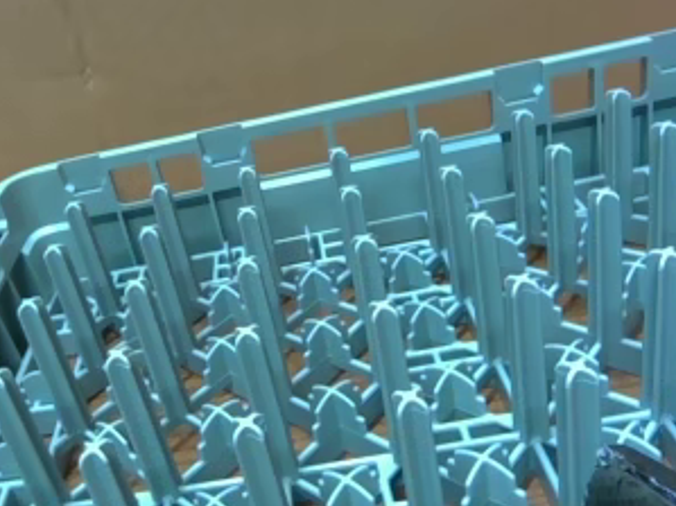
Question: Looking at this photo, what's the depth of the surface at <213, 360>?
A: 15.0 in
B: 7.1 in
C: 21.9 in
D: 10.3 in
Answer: A

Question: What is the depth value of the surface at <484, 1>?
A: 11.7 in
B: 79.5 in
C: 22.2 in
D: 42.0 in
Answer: C

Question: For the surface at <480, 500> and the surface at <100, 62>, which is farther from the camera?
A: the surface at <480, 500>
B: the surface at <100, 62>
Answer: B

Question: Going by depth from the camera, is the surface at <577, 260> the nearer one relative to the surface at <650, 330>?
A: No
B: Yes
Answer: A

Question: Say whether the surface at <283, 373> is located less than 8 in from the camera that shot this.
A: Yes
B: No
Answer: B

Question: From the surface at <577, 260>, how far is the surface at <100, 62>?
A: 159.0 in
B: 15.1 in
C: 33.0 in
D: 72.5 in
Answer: B

